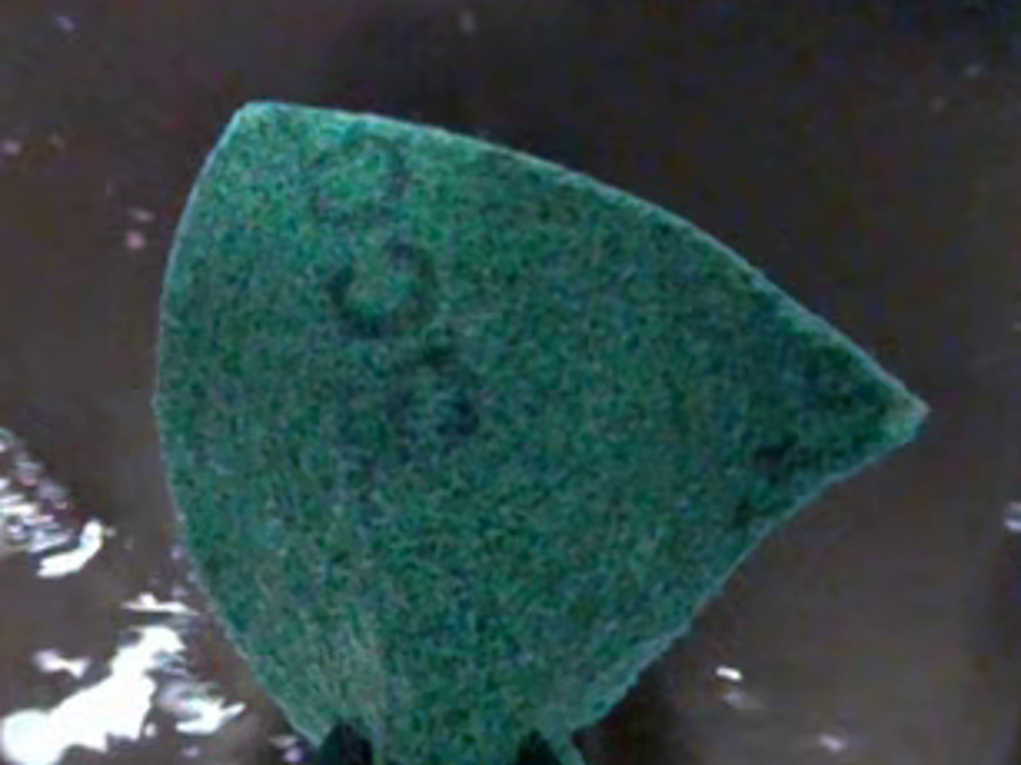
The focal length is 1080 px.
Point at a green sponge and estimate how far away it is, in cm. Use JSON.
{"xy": [477, 437], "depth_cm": 8.6}
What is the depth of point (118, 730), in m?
0.121
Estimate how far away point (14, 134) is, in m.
0.113
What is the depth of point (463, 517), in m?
0.086
